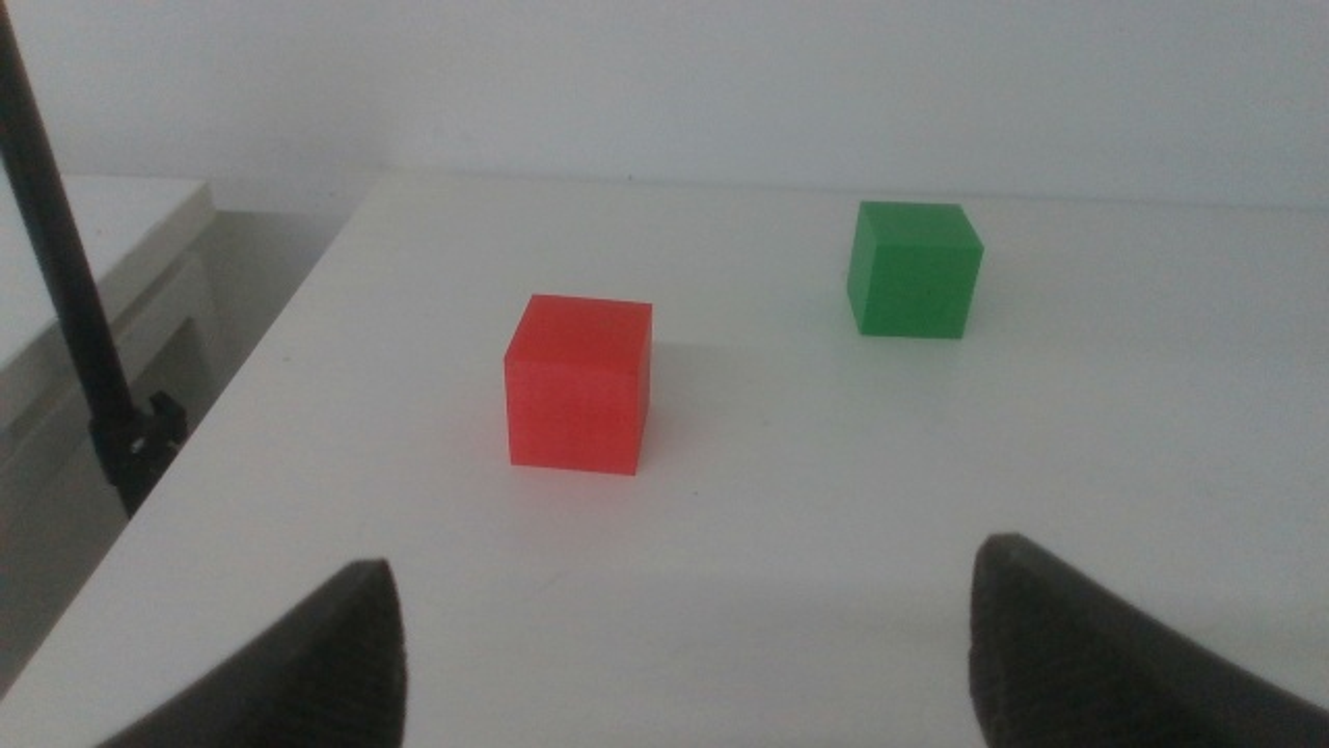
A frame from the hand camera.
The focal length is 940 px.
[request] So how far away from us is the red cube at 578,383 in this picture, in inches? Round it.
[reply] It's about 14 in away.
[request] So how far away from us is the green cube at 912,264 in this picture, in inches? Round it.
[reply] It's about 18 in away.
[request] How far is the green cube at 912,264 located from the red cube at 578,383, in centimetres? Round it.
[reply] My estimate is 19 cm.
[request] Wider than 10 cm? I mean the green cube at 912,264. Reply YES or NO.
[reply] NO
